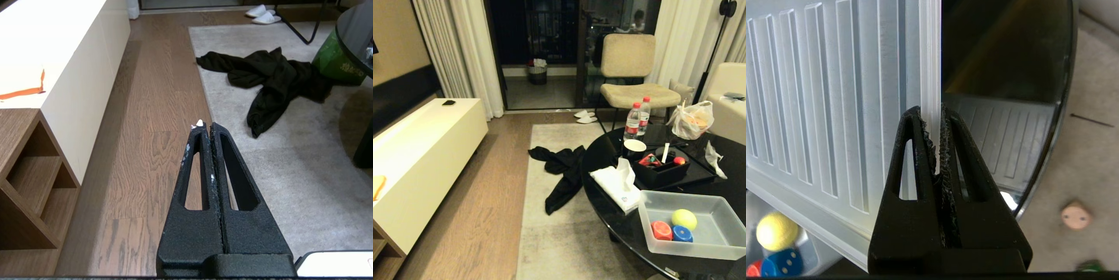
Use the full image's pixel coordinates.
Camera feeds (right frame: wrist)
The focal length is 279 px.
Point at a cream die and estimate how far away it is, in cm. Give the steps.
Location: (1076, 215)
Edge pixels: (1066, 225), (1085, 206)
Size in pixels = √((1085 - 1066)² + (225 - 206)²) = 27 px
True size ≈ 5.6 cm
Depth = focal length × true size / size in pixels = 279 × 5.6 / 27 = 57.9 cm
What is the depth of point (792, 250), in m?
0.479
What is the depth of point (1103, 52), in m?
0.589
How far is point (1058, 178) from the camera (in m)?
0.620
